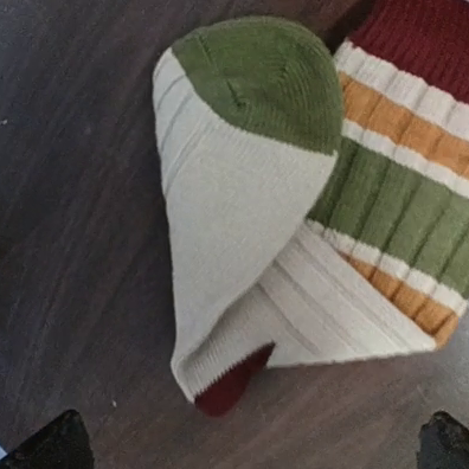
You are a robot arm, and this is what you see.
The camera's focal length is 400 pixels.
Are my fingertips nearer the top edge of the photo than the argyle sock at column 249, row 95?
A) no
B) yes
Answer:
A
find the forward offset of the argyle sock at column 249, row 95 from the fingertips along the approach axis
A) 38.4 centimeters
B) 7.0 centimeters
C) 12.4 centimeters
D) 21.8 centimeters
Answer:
B
